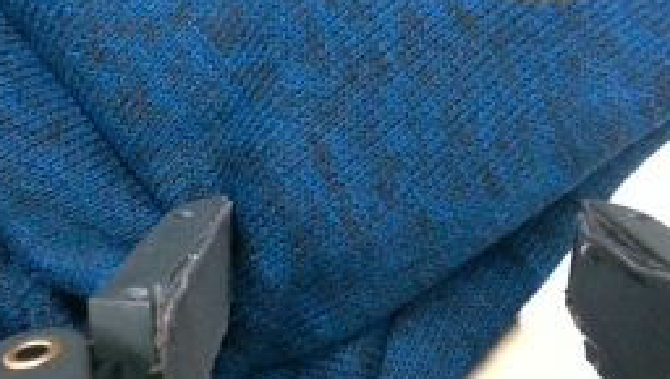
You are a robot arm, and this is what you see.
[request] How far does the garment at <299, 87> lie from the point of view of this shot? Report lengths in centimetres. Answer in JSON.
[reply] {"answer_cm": 11}
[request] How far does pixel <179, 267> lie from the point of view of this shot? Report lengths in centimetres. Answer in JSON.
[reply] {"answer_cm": 8}
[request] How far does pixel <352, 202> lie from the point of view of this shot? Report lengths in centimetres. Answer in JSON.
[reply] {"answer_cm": 10}
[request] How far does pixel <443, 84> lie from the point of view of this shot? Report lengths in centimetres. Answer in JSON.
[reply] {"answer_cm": 11}
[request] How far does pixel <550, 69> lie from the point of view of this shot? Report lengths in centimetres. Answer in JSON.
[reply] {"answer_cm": 11}
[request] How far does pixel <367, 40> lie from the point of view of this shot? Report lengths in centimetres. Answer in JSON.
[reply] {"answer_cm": 11}
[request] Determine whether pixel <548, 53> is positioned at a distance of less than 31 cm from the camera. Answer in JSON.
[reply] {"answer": true}
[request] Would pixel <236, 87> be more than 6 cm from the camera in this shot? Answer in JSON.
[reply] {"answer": true}
